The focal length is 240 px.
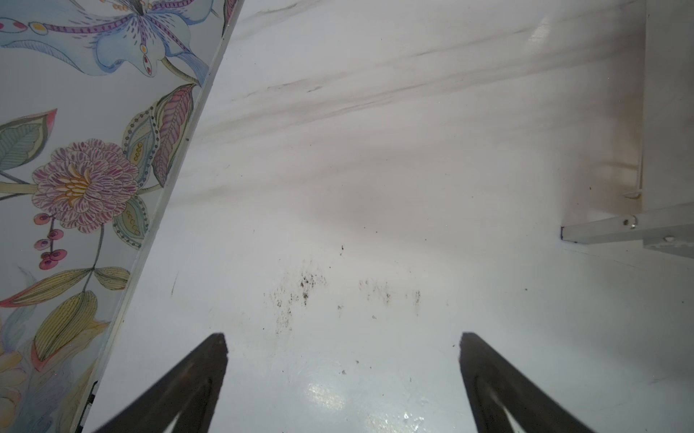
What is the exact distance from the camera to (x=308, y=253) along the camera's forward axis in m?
0.230

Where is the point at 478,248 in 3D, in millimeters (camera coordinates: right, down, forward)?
(114, 31, 207)

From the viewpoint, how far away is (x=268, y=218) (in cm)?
24.3

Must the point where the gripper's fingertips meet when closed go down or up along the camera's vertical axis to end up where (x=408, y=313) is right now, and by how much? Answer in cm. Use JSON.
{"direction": "down", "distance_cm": 3.1}

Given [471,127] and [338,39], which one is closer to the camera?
[471,127]

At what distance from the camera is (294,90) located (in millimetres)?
264

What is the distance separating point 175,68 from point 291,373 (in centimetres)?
35.5

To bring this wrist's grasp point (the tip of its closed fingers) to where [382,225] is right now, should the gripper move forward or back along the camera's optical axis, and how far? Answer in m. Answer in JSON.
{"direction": "forward", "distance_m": 0.129}

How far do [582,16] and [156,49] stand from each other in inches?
17.42

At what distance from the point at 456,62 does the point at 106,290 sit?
45.6 cm

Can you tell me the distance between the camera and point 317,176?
9.53 inches

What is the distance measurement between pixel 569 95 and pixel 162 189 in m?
0.464

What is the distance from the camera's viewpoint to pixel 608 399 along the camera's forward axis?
0.175 metres

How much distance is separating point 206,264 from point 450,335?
23.4cm

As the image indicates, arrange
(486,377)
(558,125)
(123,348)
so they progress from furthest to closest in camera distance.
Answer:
(123,348) → (558,125) → (486,377)

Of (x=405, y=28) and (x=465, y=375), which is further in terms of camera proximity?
(x=405, y=28)

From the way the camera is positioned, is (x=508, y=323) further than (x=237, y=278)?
No

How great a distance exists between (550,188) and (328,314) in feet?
0.709

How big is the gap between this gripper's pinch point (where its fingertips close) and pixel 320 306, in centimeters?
13.1

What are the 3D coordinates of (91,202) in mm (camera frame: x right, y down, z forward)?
(-266, -8, 257)

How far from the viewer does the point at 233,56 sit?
0.285 m

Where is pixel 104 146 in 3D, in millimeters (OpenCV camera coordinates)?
(-251, -63, 256)

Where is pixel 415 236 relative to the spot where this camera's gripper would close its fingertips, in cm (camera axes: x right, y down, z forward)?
(6.5, -2.9, 12.3)

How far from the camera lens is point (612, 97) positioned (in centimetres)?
21.0

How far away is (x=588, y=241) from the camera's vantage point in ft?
0.605

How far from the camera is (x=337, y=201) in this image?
0.769 ft

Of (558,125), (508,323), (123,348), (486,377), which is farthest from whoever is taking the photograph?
(123,348)
